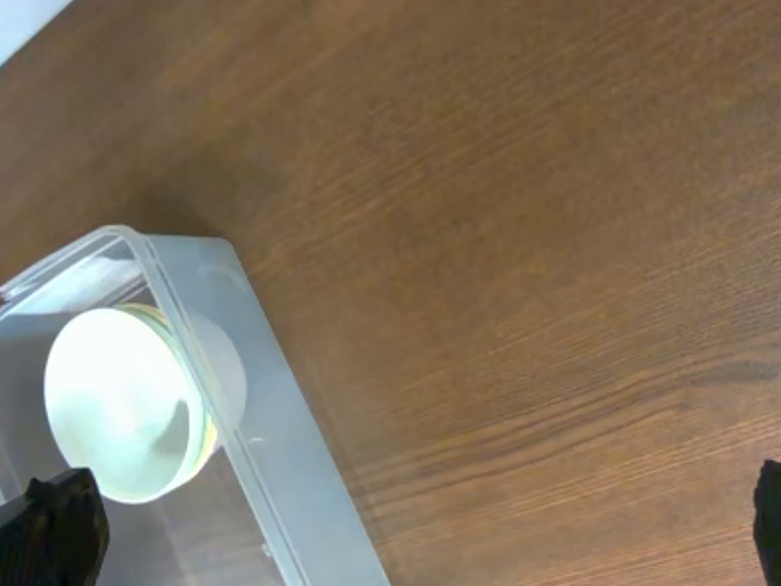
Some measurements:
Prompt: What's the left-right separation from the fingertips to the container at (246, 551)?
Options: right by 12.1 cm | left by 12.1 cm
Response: left by 12.1 cm

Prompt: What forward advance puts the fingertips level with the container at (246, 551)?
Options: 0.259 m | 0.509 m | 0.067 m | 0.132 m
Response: 0.259 m

